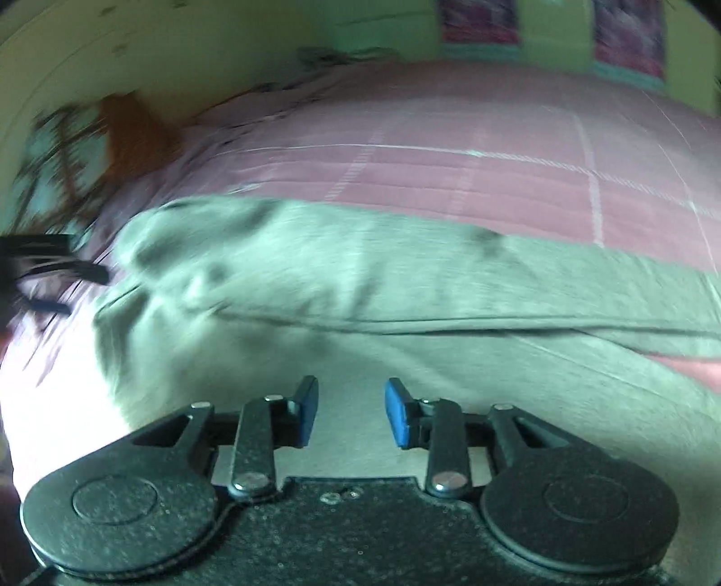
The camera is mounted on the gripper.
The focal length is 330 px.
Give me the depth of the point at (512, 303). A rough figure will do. Its depth is about 21 cm.
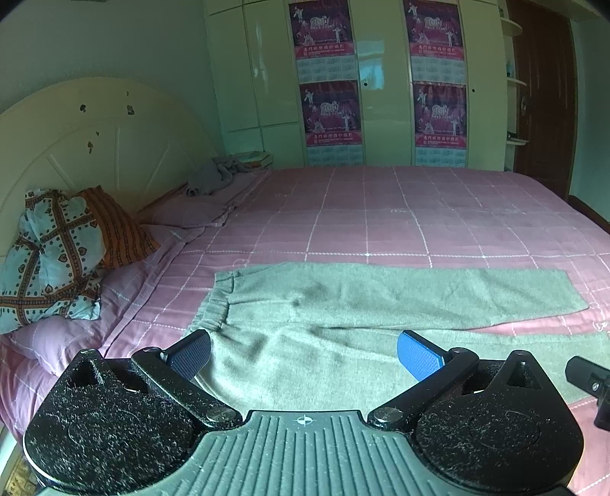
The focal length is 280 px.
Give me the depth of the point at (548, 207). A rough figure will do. Its depth is about 79 cm.
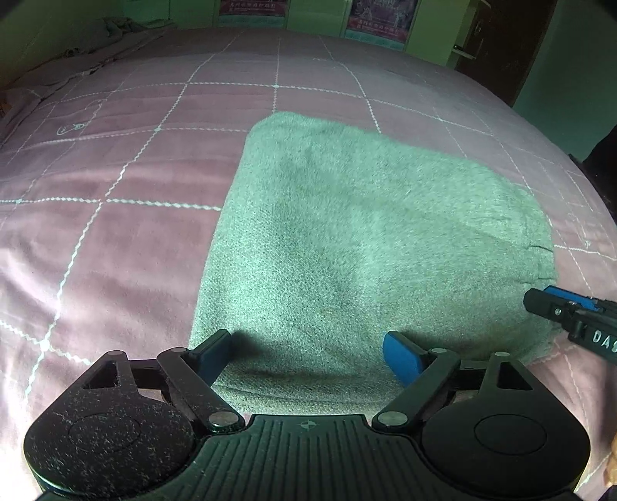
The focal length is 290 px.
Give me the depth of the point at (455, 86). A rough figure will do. Its depth is about 72 cm.
